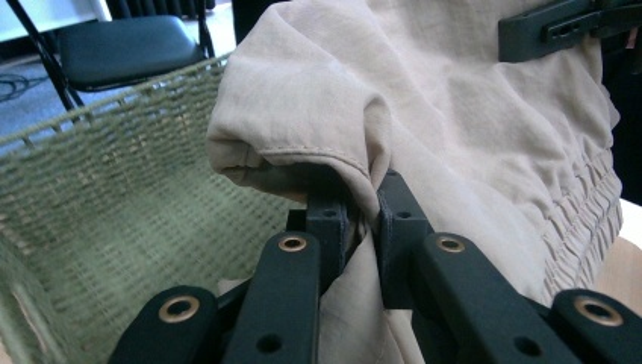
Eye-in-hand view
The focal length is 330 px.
1. How distant is the spot at pixel x=600, y=23 from the cloth at x=364, y=188? Answer in cm.
17.7 cm
2. What's the as-the-crow-flies distance from the spot at pixel x=8, y=251 to the spot at pixel x=406, y=202? Answer in cm.
32.6 cm
3. How much distance separates the camera from the cloth at x=364, y=188? Answer in cm.
8.7 cm
4. The spot at pixel x=408, y=240 — depth? Answer in cm.
7.9 cm
5. Depth estimate for the spot at pixel x=349, y=231, please. Answer in cm.
9.1 cm
